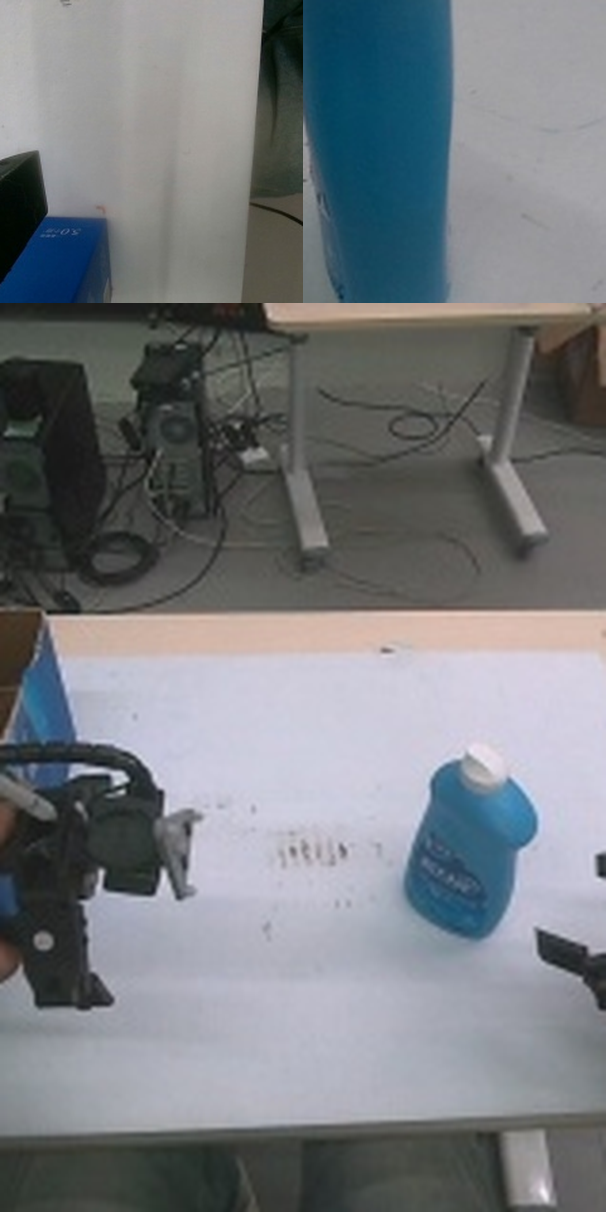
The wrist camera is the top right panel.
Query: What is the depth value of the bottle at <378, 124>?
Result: 131mm
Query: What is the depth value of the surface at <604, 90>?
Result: 323mm
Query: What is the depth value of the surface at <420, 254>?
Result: 163mm
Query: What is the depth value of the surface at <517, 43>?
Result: 375mm
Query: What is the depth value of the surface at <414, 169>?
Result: 143mm
